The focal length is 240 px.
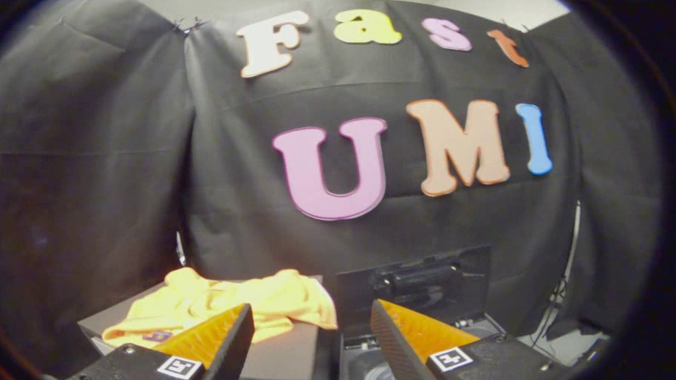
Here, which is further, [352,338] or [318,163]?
[318,163]

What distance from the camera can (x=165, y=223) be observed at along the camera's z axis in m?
0.60

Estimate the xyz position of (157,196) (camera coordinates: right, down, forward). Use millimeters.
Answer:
(-523, 11, 566)

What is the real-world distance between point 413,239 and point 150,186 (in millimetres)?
782

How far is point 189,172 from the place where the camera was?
2.227 feet

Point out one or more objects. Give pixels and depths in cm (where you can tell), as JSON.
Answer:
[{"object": "dark box", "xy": [278, 360], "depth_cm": 18.3}, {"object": "yellow garment", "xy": [219, 304]}]

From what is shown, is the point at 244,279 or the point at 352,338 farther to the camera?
the point at 244,279

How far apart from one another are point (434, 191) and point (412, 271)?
0.30 metres

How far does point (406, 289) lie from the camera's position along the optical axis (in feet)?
1.43

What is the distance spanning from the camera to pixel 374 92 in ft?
2.13

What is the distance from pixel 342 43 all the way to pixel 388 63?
0.555 feet

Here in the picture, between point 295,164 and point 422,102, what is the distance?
16.93 inches

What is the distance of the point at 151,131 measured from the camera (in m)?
0.55

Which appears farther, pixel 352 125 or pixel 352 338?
pixel 352 125

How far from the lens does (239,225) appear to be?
0.68 meters

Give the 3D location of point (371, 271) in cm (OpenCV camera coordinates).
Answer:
(6.7, 17.4, 42.9)

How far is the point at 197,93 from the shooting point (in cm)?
69.2

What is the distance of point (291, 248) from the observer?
670mm
